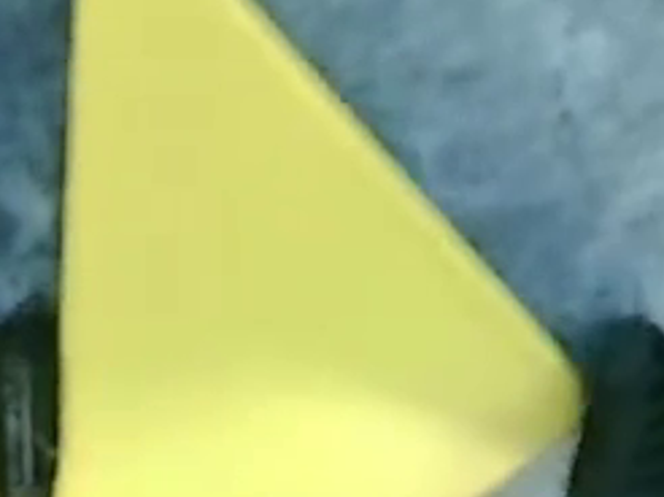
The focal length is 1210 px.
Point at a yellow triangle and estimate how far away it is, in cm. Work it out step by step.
Position in the image: (300, 371)
Endpoints: (64, 295), (525, 313)
Span in pixels = √((525 - 64)² + (313 - 295)²) = 461 px
Real span ≈ 4.1 cm
Depth = focal length × real span / span in pixels = 1210 × 4.1 / 461 = 10.8 cm
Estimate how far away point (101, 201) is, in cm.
10.6
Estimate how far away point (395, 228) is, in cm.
10.5
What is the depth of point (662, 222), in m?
0.111
